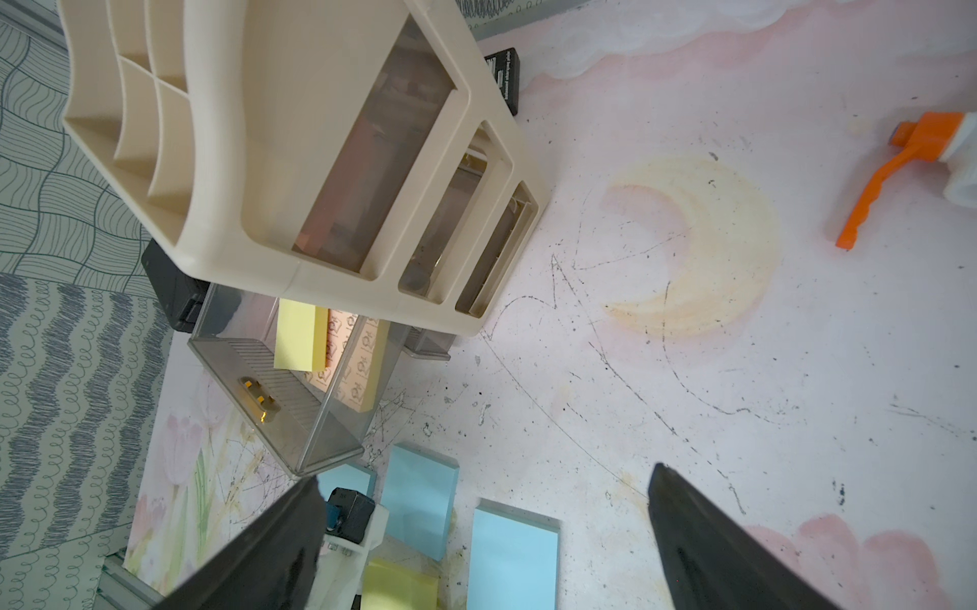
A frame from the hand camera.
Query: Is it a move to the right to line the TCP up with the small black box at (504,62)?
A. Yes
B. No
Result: A.
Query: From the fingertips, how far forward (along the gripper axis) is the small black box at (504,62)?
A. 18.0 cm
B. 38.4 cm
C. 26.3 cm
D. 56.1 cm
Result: B.
